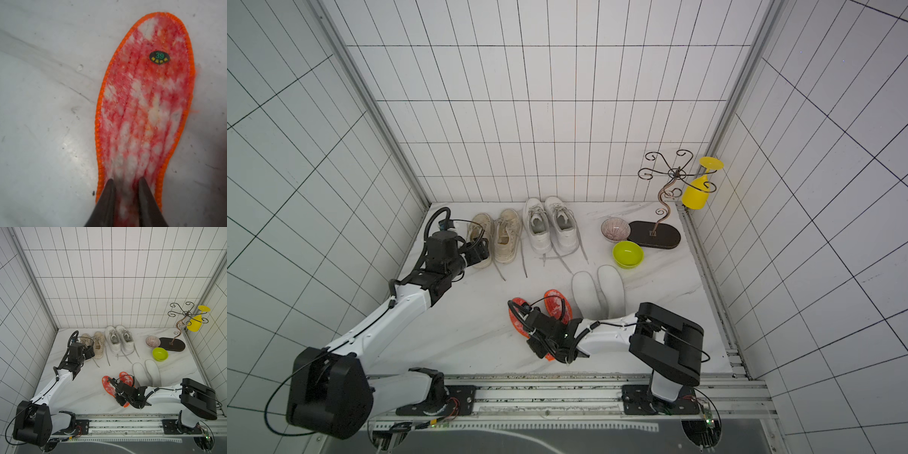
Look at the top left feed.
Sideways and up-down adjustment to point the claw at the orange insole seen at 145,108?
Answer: right by 15 millimetres / up by 46 millimetres
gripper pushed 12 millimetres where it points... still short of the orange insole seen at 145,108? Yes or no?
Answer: yes
